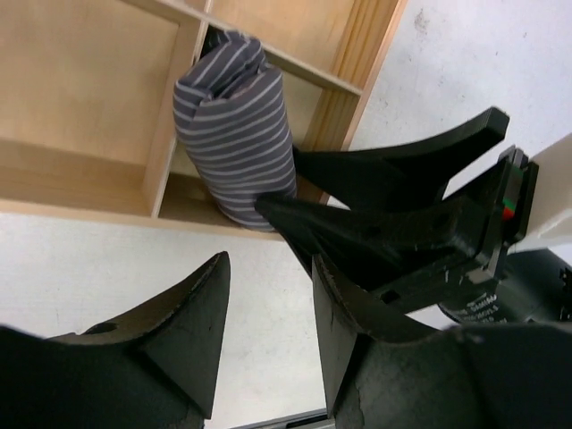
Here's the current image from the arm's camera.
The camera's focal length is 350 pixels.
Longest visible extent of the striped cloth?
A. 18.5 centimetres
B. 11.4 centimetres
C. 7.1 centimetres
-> B
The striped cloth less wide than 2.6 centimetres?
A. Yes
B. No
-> B
